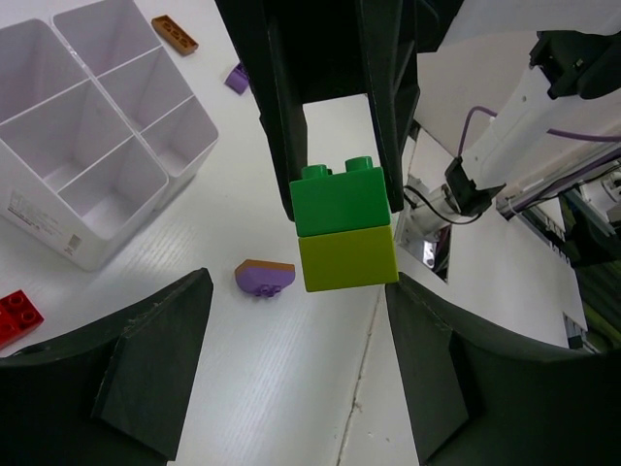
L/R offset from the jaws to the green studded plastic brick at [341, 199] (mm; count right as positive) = 16
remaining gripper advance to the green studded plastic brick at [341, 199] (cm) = 0.7
